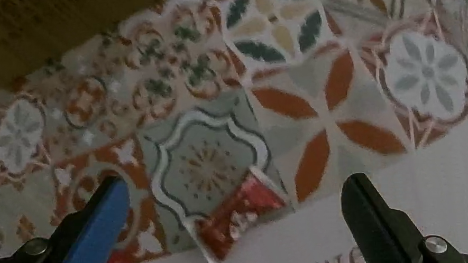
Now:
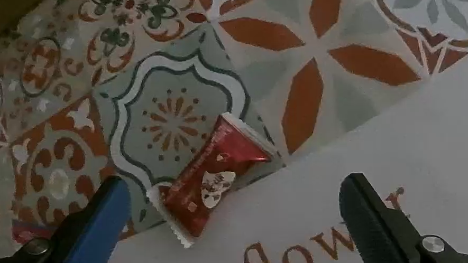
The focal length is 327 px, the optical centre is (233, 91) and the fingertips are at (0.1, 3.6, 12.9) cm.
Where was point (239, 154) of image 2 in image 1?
[261, 200]
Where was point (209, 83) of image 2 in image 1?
[239, 140]
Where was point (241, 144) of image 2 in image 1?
[263, 193]
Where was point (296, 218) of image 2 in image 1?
[300, 250]
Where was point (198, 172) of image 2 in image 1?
[228, 211]
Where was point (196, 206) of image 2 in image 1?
[224, 237]
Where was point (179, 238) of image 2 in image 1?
[207, 261]
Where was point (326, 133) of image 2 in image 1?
[328, 188]
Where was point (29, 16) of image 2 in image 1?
[73, 51]
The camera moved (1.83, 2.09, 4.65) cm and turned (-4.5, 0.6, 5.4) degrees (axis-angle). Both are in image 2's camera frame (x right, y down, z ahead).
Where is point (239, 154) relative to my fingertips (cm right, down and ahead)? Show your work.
Same point in image 1: (261, 200)
Lens distortion: small
With the camera's turn undone = (261, 200) rotated by (4.5, -0.6, -5.4) degrees = (266, 169)
Shift in x = 266 - 239 = 27 px
Pixels from centre = 266 - 233 = 33 px
Depth = (focal length × move right - pixels from centre × move ahead) / shift = (327 × 1.83 - 33 × 4.65) / 27 = (598.41 - 153.45) / 27 = 444.96 / 27 = 16.5 cm
Right of the camera = (x - centre x) × depth / focal length = (239 - 233) × 16.5 / 327 = 0.3 cm
Down from the camera = (y - centre y) × depth / focal length = (154 - 91) × 16.5 / 327 = 3.2 cm
Offset = (right, down, depth) - fingertips = (0.3, 3.2, 16.5) - (0.1, 3.6, 12.9) = (0.2, -0.4, 3.6) cm
Between the fingers? no
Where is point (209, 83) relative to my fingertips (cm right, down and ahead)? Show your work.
Same point in image 1: (239, 140)
Lens distortion: small
With the camera's turn undone = (239, 140) rotated by (4.5, -0.6, -5.4) degrees = (239, 113)
Shift in x = 239 - 209 = 30 px
Pixels from centre = 239 - 233 = 6 px
Depth = (focal length × move right - pixels from centre × move ahead) / shift = (327 × 1.83 - 6 × 4.65) / 30 = (598.41 - 27.9) / 30 = 570.51 / 30 = 19.0 cm
Right of the camera = (x - centre x) × depth / focal length = (209 - 233) × 19.0 / 327 = -1.4 cm
Down from the camera = (y - centre y) × depth / focal length = (83 - 91) × 19.0 / 327 = -0.5 cm
Offset = (right, down, depth) - fingertips = (-1.4, -0.5, 19.0) - (0.1, 3.6, 12.9) = (-1.5, -4.1, 6.1) cm
Between the fingers? no
